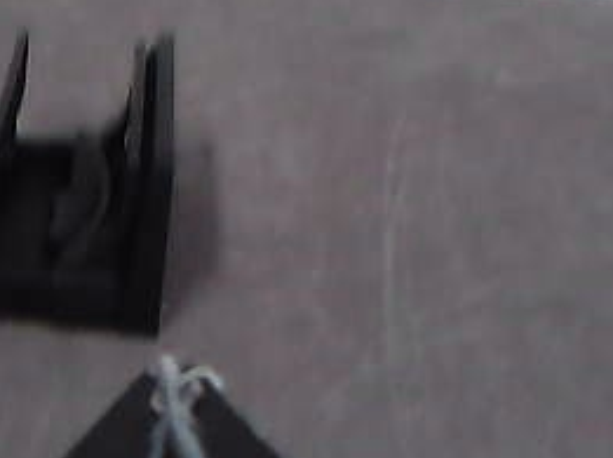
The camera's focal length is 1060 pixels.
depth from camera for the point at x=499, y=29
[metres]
Looks like 0.737 m.
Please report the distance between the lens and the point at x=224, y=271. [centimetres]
The camera is 45.2 cm from the point at x=224, y=271.
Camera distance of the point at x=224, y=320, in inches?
16.7 in.
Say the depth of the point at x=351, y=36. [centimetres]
Its depth is about 68.8 cm.
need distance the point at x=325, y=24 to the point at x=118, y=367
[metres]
Around 0.372 m, point to point.
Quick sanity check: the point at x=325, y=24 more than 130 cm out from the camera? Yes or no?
no
